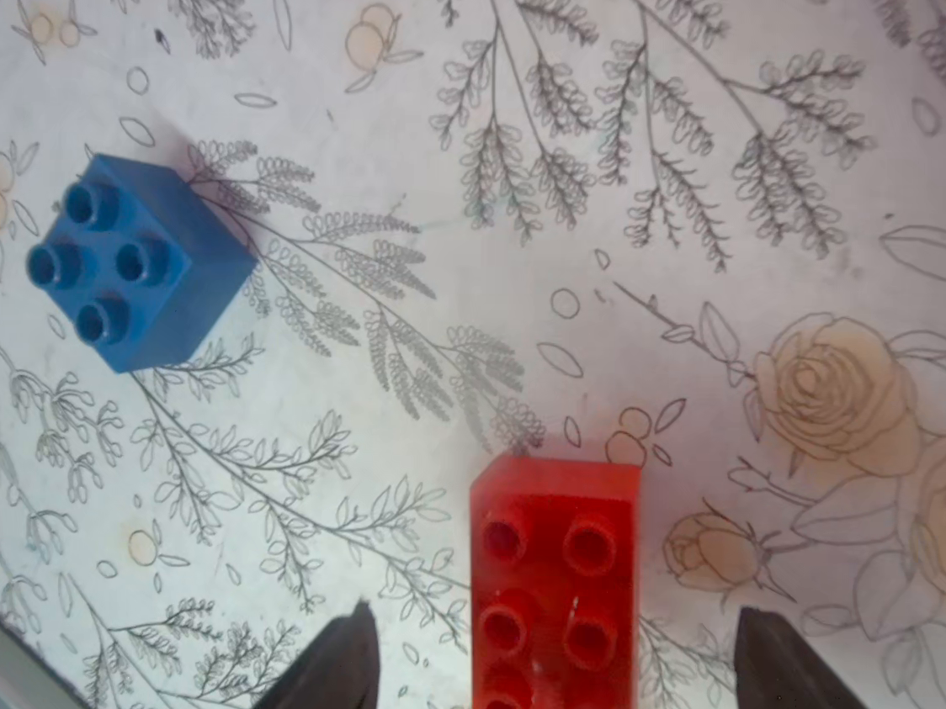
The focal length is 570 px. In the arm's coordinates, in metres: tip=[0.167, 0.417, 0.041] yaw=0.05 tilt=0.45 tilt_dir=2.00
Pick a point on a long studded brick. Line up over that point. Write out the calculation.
Long studded brick: at (555, 649)
Where the gripper would land: (586, 638)
Error right in the image ~ -0.006 m
Error up in the image ~ -0.005 m
Image right, in the arm's axes = (cos(yaw), sin(yaw)) = (cos(0.05), sin(0.05)) = (0.999, 0.050)
Image up, in the arm's axes = (-sin(yaw), cos(yaw)) = (-0.050, 0.999)
Move = error right * image right + error up * image up = -0.006 * (0.999, 0.050) + (-0.005) * (-0.050, 0.999) = (-0.006, -0.005) m
Target = tip + move = (0.167, 0.417) + (-0.006, -0.005) = (0.161, 0.412) m
Distance to move = sqrt((-0.006)**2 + (-0.005)**2) = 0.008 m
Already lined up (within 0.02 m)? 0.008 < 0.02, so yes
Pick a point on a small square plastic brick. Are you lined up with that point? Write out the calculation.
Small square plastic brick: at (138, 262)
Where the gripper would land: (586, 638)
Error right in the image ~ -0.095 m
Error up in the image ~ 0.063 m
Image right, in the arm's axes = (cos(yaw), sin(yaw)) = (cos(0.05), sin(0.05)) = (0.999, 0.050)
Image up, in the arm's axes = (-sin(yaw), cos(yaw)) = (-0.050, 0.999)
Move = error right * image right + error up * image up = -0.095 * (0.999, 0.050) + 0.063 * (-0.050, 0.999) = (-0.098, 0.058) m
Target = tip + move = (0.167, 0.417) + (-0.098, 0.058) = (0.069, 0.475) m
Distance to move = sqrt((-0.098)**2 + 0.058**2) = 0.114 m
Lined up (within 0.02 m)? 0.114 >= 0.02, so no
